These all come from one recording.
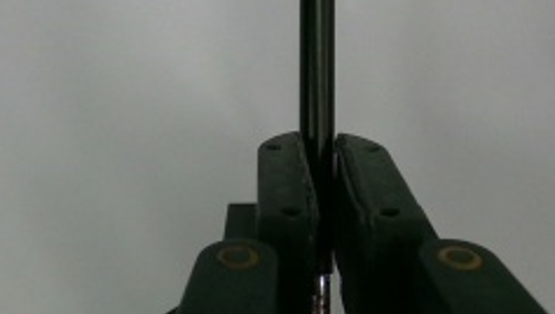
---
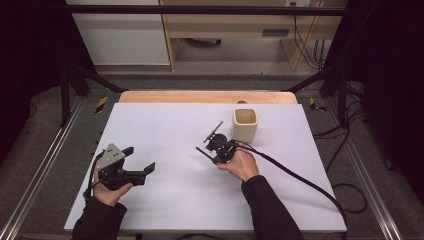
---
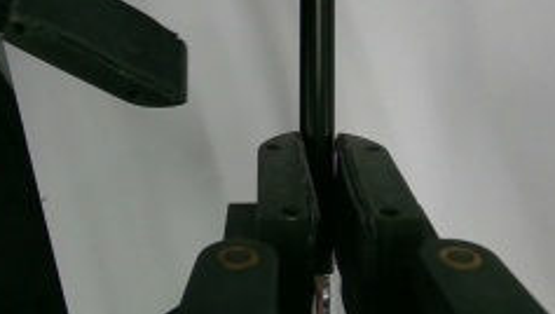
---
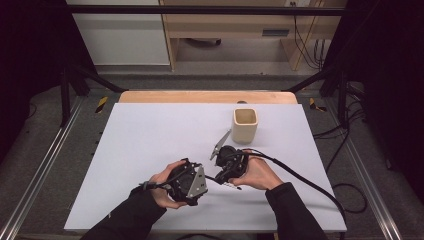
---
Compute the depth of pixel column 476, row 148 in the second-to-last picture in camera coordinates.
Pixel column 476, row 148 in the second-to-last picture has a depth from the camera of 17.9 cm.
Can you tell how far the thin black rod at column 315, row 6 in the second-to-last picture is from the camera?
The thin black rod at column 315, row 6 in the second-to-last picture lies at roughly 8.7 cm from the camera.
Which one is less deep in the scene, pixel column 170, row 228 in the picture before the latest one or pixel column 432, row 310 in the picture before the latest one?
Depth-wise, of pixel column 170, row 228 in the picture before the latest one and pixel column 432, row 310 in the picture before the latest one, the nearer is pixel column 432, row 310 in the picture before the latest one.
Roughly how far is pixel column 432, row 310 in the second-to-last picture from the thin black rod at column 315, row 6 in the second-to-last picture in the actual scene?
As the crow flies, pixel column 432, row 310 in the second-to-last picture to the thin black rod at column 315, row 6 in the second-to-last picture is 5.2 cm.
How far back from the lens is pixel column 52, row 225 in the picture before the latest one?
Measured from the camera, pixel column 52, row 225 in the picture before the latest one is 20.4 cm away.
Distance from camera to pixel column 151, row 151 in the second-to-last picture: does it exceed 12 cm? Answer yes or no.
Yes.
